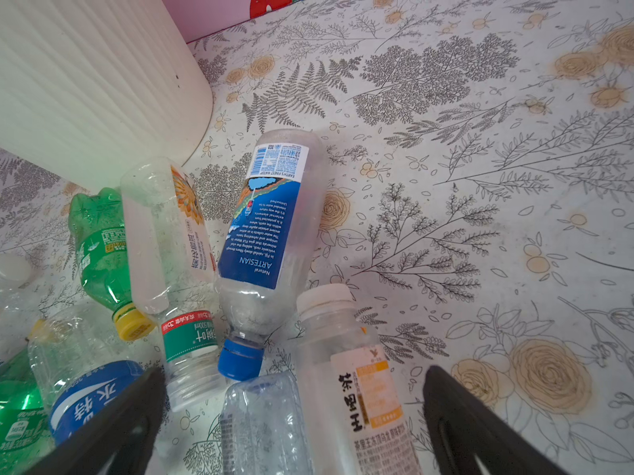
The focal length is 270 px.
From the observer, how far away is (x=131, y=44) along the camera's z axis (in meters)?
0.227

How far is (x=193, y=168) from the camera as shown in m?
0.320

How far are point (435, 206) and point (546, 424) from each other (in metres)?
0.145

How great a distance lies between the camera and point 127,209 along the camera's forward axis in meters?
0.229

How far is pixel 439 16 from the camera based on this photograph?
309 millimetres

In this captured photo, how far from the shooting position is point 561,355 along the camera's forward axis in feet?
0.588

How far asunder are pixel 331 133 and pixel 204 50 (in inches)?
11.66

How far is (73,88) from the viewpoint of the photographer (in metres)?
0.206

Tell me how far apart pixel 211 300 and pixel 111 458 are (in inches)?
6.57

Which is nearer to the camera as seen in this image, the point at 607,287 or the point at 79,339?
the point at 607,287

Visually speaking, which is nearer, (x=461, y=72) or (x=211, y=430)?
(x=211, y=430)

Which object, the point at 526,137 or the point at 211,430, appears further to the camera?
the point at 526,137

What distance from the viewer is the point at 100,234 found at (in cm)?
23.5

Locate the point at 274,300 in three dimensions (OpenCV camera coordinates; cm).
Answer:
(-2.9, 3.9, 17.8)

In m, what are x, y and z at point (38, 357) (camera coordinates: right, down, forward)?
(-0.232, 0.093, 0.203)

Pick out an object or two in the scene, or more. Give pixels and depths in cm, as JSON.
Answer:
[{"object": "blue-labelled bottle", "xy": [268, 230], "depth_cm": 18.4}, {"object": "bin", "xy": [63, 82], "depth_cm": 19.9}, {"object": "white-capped bottle", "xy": [354, 370], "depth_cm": 15.2}]

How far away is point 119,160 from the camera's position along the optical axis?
0.271 metres

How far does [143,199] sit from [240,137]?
139mm
